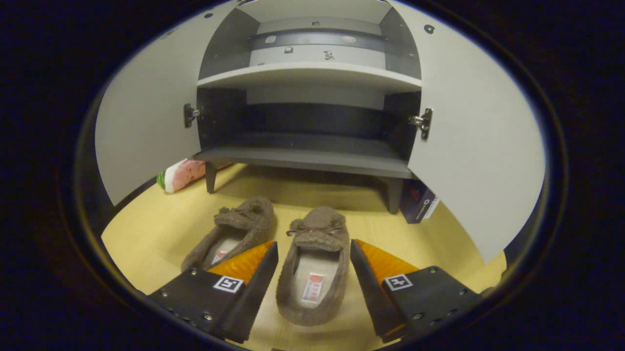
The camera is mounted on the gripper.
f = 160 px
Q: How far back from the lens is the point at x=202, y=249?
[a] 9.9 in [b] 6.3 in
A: [b] 6.3 in
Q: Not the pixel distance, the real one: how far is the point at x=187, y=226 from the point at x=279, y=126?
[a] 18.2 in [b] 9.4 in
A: [a] 18.2 in
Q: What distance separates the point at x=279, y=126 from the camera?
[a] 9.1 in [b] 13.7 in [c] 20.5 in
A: [c] 20.5 in
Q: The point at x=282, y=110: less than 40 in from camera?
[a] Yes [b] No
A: [a] Yes
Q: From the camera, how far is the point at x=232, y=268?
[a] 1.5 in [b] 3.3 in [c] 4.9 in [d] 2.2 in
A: [b] 3.3 in
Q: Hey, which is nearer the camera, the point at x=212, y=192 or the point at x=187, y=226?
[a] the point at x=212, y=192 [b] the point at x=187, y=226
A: [b] the point at x=187, y=226
